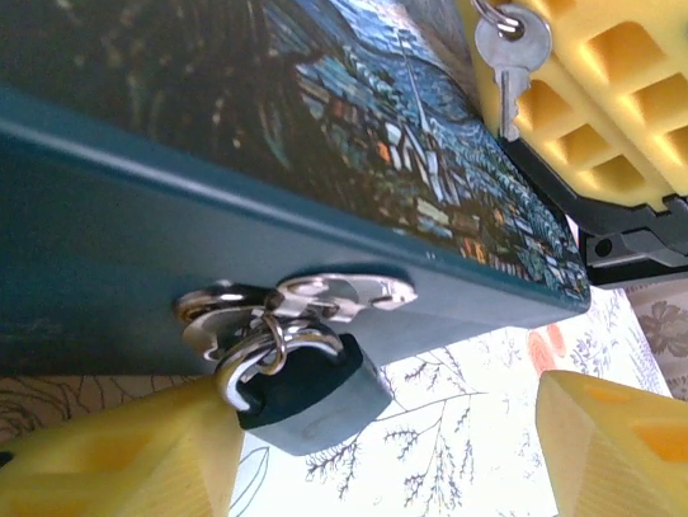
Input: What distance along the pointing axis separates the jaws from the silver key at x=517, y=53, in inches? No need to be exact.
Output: about 1 inch
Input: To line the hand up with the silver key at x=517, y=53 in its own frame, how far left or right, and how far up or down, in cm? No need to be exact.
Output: right: 2 centimetres / up: 6 centimetres
